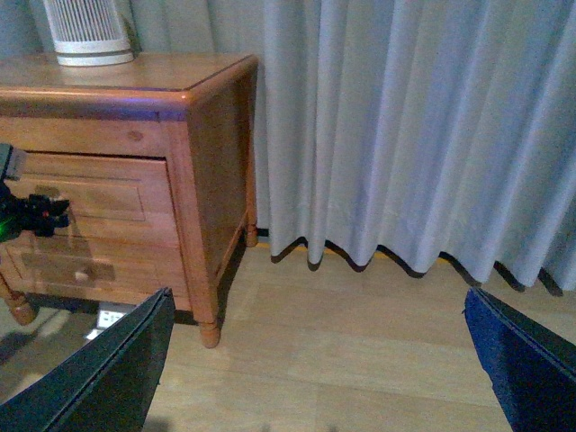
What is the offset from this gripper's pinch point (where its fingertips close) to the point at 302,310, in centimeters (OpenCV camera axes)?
(2.6, 18.6, 73.3)

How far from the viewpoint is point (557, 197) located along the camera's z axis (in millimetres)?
750

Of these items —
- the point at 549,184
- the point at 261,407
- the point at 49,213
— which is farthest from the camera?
the point at 549,184

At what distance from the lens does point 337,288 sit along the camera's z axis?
0.90 meters

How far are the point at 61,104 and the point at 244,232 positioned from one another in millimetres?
634

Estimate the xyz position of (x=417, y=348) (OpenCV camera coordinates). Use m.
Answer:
(0.267, 0.266, 0.739)

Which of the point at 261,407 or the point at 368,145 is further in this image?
the point at 368,145

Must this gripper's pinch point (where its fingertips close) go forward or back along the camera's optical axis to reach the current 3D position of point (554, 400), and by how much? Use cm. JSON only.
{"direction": "back", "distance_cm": 2.8}

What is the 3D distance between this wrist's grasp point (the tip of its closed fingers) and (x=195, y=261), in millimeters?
523

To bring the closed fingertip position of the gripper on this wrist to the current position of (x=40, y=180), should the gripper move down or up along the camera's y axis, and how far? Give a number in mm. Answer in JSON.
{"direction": "up", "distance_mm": 84}

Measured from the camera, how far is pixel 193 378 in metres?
0.68

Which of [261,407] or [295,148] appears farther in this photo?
[295,148]

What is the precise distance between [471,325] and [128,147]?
511mm

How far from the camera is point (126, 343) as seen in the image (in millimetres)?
77

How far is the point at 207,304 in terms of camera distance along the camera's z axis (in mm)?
633

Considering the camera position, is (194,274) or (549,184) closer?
(194,274)

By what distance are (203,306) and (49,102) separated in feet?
1.28

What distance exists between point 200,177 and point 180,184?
35 millimetres

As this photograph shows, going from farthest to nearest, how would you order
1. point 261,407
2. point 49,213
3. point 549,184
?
point 549,184
point 261,407
point 49,213

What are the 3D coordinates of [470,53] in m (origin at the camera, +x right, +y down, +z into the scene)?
(0.332, -0.304, 0.648)

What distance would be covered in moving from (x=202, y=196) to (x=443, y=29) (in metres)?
0.54

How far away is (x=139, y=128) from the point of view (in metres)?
0.48

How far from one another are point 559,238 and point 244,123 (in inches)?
31.04

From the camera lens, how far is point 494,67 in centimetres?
66.0

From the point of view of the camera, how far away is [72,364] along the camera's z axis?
2.78 inches

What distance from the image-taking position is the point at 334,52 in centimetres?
68.0

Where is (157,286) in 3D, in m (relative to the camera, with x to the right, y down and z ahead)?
(-0.232, 0.117, 0.632)
